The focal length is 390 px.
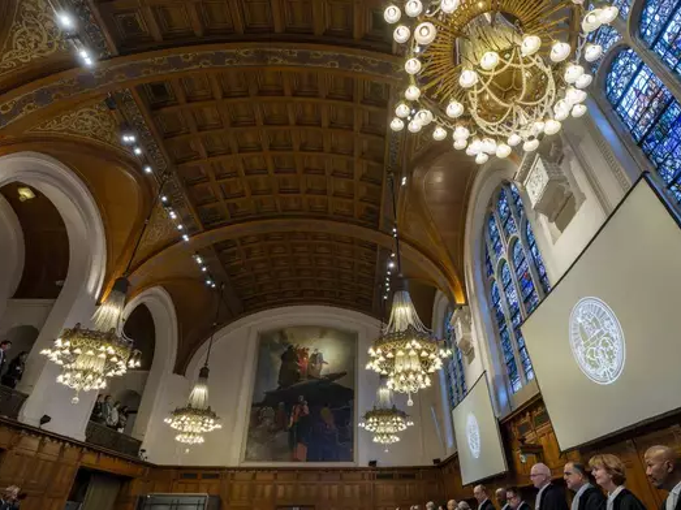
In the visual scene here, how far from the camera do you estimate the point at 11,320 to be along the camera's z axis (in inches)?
445

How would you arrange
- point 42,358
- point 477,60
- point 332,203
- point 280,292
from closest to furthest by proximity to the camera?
1. point 477,60
2. point 42,358
3. point 332,203
4. point 280,292

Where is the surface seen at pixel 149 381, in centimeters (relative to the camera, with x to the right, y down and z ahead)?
(-748, 499, 1591)

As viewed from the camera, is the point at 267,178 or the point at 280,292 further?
the point at 280,292

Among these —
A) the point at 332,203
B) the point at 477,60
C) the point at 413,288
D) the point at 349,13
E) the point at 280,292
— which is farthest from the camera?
the point at 280,292

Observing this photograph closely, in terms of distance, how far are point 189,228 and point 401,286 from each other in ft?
25.3

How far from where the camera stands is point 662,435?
396 centimetres

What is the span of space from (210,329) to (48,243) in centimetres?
745

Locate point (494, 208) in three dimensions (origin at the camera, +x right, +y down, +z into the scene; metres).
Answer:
(3.81, -1.14, 9.49)

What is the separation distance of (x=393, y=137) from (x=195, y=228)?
7.11m

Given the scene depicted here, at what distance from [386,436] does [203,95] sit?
11112 mm

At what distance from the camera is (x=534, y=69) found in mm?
3695

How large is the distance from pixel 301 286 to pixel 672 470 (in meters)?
16.3

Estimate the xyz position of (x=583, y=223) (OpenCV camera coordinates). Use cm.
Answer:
(339, -44, 526)

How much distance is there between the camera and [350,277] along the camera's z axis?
16627 mm

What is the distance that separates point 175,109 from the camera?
30.9 ft

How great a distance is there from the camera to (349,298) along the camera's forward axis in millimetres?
18130

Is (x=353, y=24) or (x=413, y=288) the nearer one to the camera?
(x=353, y=24)

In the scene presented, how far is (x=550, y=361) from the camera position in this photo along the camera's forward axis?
18.8 feet

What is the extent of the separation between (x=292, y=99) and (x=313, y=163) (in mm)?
2374

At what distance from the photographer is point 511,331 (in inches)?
327

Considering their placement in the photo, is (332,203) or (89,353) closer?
(89,353)

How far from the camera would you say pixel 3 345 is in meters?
9.40
